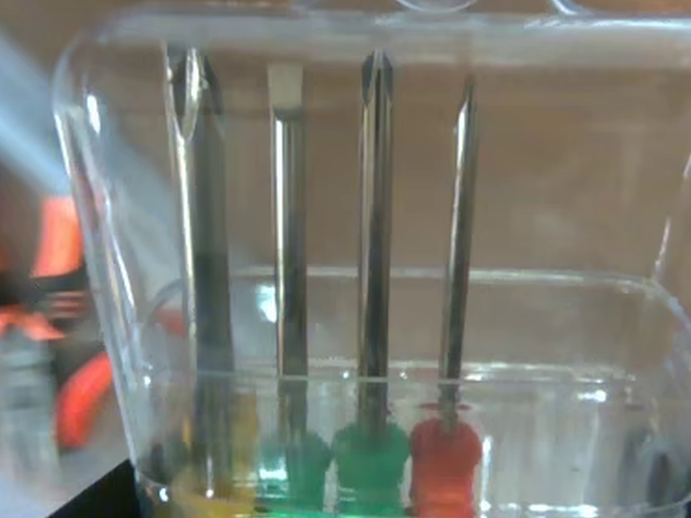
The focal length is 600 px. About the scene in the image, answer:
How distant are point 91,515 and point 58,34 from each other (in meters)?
0.251

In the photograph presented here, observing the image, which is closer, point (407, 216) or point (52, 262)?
point (407, 216)

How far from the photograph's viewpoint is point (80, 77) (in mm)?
261

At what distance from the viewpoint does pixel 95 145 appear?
10.28 inches

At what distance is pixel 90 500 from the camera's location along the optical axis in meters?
0.072

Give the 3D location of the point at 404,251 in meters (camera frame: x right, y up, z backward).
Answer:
(0.026, 0.003, -0.264)

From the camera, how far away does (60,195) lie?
0.916ft

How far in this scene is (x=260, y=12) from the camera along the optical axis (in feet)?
0.843

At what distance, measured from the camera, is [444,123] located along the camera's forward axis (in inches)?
9.86

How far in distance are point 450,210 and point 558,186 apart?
4.7 centimetres

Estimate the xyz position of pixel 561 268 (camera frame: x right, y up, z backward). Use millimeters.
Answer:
(94, -4, -254)

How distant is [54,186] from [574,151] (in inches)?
8.99

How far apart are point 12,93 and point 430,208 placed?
18.8cm

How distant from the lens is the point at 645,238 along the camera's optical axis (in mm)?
253

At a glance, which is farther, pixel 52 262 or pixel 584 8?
pixel 52 262

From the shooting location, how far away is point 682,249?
0.839 ft

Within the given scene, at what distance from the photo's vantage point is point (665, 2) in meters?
0.243

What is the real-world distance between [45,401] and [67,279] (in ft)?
0.205

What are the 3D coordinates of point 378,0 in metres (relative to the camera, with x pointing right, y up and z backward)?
(0.014, 0.110, -0.253)

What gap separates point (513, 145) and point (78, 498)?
21.6 cm
